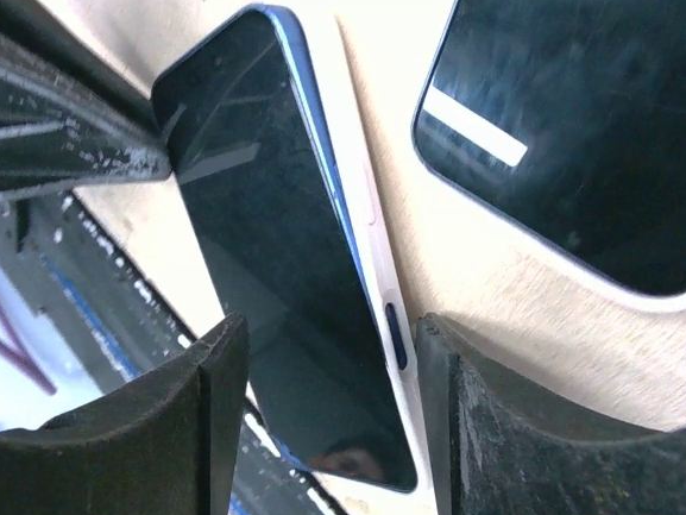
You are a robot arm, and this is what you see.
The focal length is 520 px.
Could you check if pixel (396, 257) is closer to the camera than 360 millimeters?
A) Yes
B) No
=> A
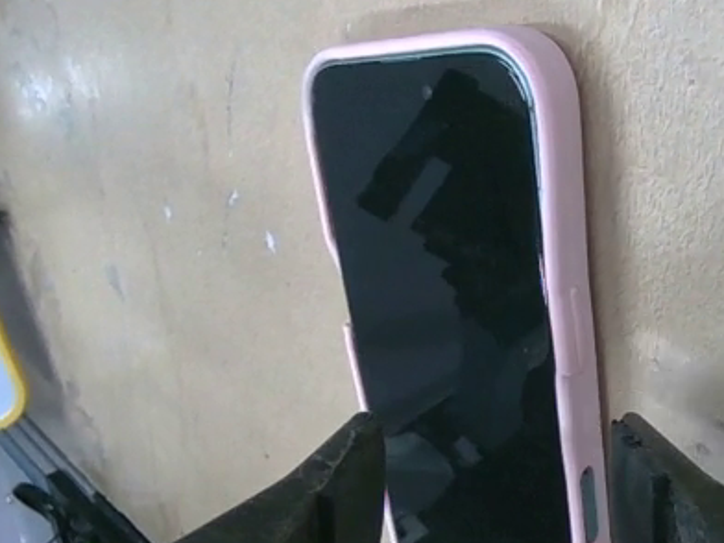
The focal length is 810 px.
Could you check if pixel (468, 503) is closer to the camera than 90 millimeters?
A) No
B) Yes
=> A
